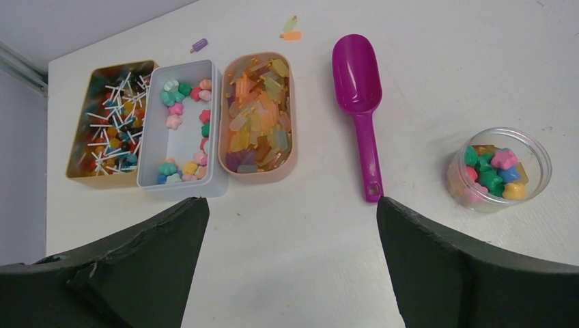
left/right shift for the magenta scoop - right: 81 mm
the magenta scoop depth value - 392 mm
